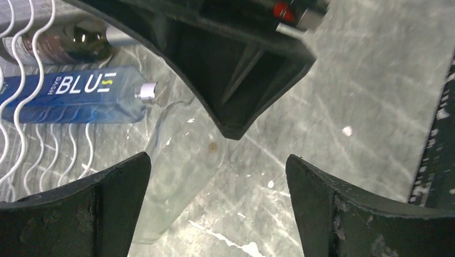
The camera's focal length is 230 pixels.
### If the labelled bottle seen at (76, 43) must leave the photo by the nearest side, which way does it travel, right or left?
left

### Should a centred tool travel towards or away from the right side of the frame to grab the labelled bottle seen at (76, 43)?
away from

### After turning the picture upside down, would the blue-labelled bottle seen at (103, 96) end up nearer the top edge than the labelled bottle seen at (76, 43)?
yes

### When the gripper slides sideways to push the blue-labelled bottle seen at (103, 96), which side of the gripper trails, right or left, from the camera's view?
right

